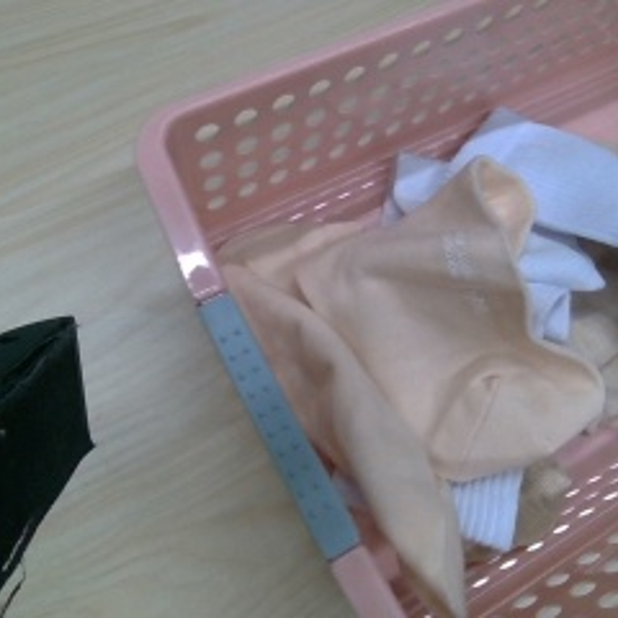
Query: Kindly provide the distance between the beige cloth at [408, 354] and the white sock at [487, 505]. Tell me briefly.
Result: 63 mm or so.
